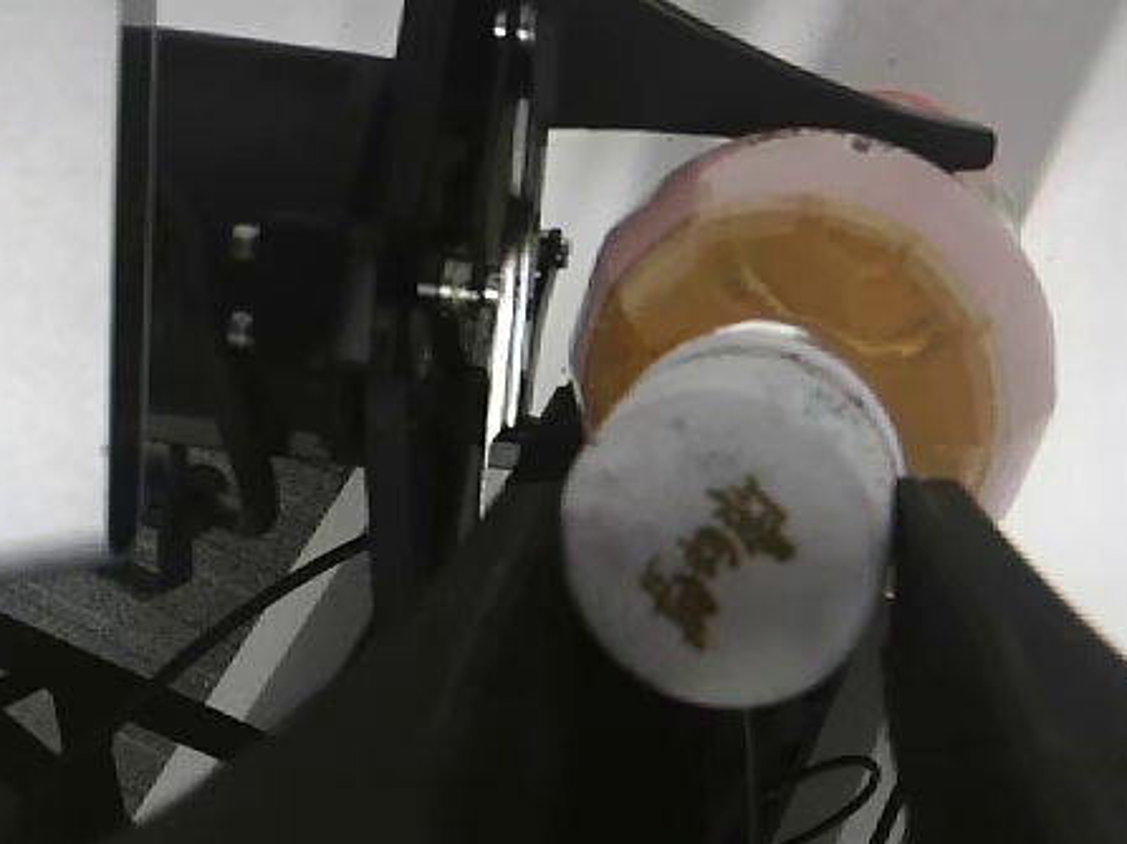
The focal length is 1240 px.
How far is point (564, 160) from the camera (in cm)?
30.9
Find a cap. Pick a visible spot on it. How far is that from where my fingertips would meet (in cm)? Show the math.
Where the fingertips would meet: pixel (734, 577), depth ≈ 12.1 cm
Cap: pixel (734, 544), depth ≈ 10.3 cm
Forward = object depth − fingertip depth = 10.3 − 12.1 = -1.8 cm
Right of the fingertips ≈ 0.0 cm
Down from the fingertips ≈ -0.7 cm
Total distance = √(forward² + right² + down²) = √((-1.8)² + 0.0² + (-0.7)²) = 1.9 cm
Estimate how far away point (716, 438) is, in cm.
10.2
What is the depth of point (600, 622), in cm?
10.5
